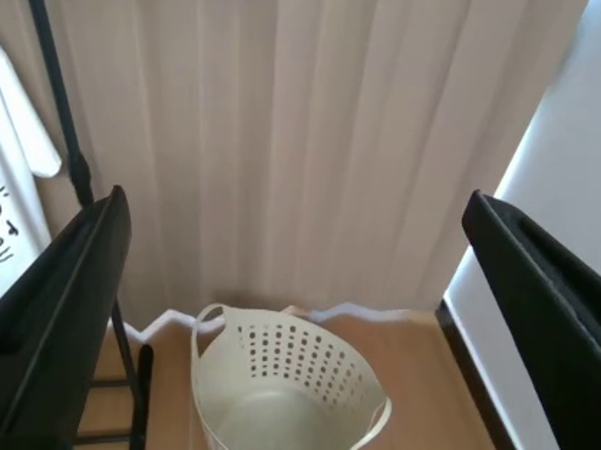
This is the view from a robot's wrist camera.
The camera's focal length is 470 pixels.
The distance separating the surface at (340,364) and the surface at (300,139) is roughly 516 mm.
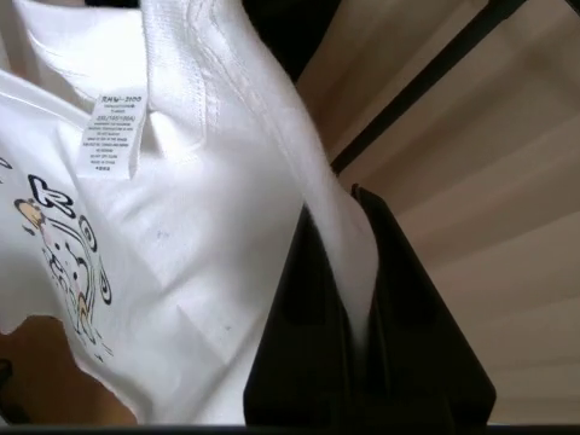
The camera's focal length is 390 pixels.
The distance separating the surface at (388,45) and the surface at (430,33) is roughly 78 mm.
